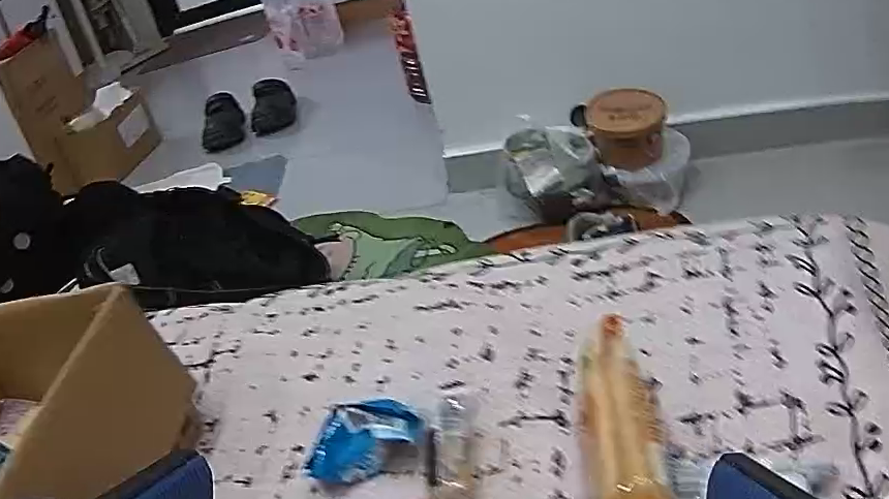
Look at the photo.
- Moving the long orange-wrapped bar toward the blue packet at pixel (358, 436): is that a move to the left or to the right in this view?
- left
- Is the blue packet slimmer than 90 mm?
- yep
